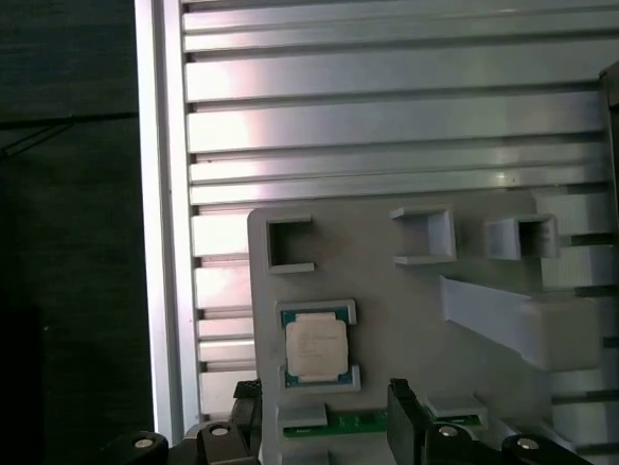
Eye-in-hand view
depth of the point at 457,23
Use a full sentence.
Along the camera's viewing axis, the point at 457,23 is 329 millimetres out.
depth of the point at 572,350
Use a full sentence.
The point at 572,350 has a depth from the camera of 176 millimetres.
how far away is the point at 478,65 from the camera in this shot
Use a full sentence.
The point at 478,65 has a depth from the camera of 328 millimetres.
In this picture, how far from the camera is the point at 179,75? Use a full sentence.
The point at 179,75 is at a depth of 324 millimetres.
Between the point at 94,341 and the point at 179,75, how far is it? Use a full sentence.
Taking depth into account, the point at 179,75 and the point at 94,341 are 1049 millimetres apart.
